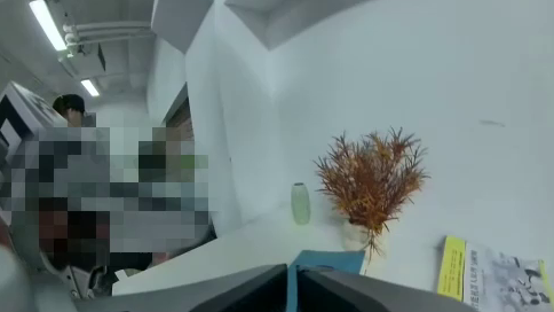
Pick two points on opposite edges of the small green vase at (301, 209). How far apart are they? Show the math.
True size ~ 12.6 cm
Edges: (301, 182), (301, 225)
Apparent size = 225 - 182 = 43 px
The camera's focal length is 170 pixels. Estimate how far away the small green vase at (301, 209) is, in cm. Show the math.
Distance from the camera = focal length * true size / apparent size = 170 * 12.6 / 43 = 49.8 cm
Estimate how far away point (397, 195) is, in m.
0.271
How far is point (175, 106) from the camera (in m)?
1.316
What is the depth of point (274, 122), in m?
0.568
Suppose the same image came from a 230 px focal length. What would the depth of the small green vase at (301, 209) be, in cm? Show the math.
Distance from the camera = focal length * true size / apparent size = 230 * 12.6 / 43 = 67.4 cm
